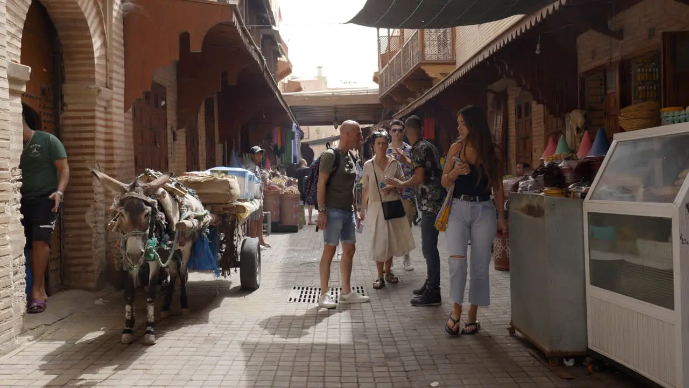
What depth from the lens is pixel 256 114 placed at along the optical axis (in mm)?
16422

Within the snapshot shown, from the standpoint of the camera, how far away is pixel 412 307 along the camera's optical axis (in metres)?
6.44

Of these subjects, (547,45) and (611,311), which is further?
(547,45)

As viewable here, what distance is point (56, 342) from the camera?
519 centimetres

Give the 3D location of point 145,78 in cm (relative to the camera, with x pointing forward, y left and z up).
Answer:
(775, 253, 146)

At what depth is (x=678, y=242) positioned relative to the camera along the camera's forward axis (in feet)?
10.9

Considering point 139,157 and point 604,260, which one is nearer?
point 604,260

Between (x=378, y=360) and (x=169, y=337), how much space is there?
1.92 m

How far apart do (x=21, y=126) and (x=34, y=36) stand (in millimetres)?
1615

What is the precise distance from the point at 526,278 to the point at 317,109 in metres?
27.0

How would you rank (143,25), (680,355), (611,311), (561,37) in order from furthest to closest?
(561,37)
(143,25)
(611,311)
(680,355)

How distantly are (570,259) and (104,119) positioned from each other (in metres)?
5.54

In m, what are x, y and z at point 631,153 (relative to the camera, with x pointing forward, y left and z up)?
(4.08, -1.92, 0.27)

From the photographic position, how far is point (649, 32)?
25.5 ft

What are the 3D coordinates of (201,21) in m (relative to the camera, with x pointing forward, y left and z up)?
(7.73, 1.81, 2.18)

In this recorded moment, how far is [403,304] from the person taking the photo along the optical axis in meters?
6.61

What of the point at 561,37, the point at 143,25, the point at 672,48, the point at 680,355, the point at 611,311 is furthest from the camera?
the point at 561,37

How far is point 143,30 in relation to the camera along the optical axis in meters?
7.75

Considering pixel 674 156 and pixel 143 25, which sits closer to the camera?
pixel 674 156

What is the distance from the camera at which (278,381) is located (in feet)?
13.9

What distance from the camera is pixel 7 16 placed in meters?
5.45

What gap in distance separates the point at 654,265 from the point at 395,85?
70.5ft

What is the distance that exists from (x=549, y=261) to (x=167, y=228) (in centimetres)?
315
